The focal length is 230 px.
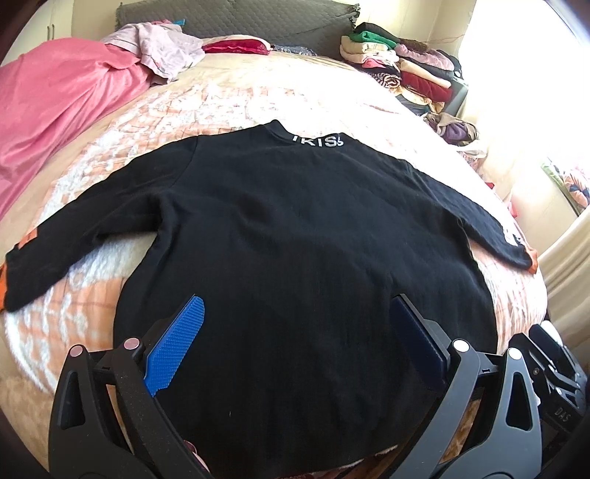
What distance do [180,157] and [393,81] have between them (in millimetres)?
1660

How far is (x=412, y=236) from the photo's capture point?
0.26 m

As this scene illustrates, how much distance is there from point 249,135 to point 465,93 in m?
2.02

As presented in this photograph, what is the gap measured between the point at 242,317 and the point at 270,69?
0.98 meters

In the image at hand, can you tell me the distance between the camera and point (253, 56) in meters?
0.99

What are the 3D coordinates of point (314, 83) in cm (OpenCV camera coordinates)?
(7.3, -56.7, 71.0)

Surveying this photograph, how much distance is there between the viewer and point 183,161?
0.26m

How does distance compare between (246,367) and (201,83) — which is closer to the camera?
(246,367)

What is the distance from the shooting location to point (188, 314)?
9.4 centimetres

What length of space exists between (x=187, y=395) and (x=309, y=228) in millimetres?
190

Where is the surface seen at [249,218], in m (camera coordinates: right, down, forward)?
(-0.046, -0.017, 0.229)

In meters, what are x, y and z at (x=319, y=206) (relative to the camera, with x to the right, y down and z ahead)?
(0.028, -0.032, 0.254)

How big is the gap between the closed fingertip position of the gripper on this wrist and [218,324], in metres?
0.07

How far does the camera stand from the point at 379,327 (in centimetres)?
17.9

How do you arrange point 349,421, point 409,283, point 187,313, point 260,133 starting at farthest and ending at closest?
point 260,133 → point 409,283 → point 349,421 → point 187,313

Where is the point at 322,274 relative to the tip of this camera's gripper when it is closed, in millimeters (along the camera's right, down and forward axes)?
(25, -1, 66)

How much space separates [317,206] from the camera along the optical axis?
254 mm

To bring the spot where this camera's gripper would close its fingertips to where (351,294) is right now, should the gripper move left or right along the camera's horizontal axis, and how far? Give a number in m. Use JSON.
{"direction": "right", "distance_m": 0.049}

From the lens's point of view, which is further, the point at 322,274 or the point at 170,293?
the point at 322,274

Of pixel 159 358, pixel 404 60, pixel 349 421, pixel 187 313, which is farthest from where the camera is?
pixel 404 60

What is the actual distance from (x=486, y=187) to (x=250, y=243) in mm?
655

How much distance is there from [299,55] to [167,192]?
5.289ft

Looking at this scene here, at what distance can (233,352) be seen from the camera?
5.72 inches

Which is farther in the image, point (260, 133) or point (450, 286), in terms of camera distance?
point (260, 133)

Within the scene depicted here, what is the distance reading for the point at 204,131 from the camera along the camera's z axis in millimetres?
329

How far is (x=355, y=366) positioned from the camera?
0.16 m

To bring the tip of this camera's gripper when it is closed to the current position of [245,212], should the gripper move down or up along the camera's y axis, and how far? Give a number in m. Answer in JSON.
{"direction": "up", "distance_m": 0.058}
